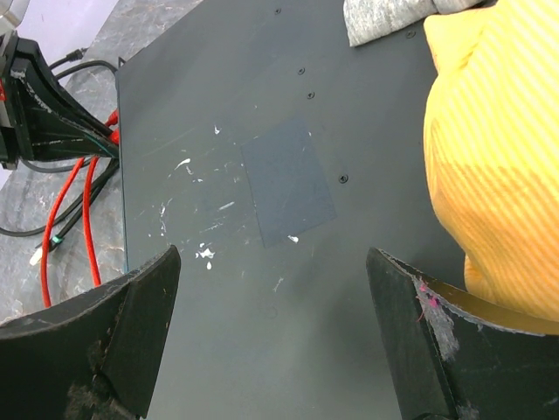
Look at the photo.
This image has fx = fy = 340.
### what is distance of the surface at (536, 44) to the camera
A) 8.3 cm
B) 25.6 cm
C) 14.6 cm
A

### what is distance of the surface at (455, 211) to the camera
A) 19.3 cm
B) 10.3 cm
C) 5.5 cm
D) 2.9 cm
B

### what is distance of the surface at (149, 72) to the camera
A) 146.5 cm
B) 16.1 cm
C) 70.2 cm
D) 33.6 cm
D

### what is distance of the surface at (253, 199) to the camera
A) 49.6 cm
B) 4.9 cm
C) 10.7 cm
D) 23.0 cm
D

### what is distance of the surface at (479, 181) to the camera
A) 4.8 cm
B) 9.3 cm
B

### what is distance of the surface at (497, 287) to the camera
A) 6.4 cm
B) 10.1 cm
B

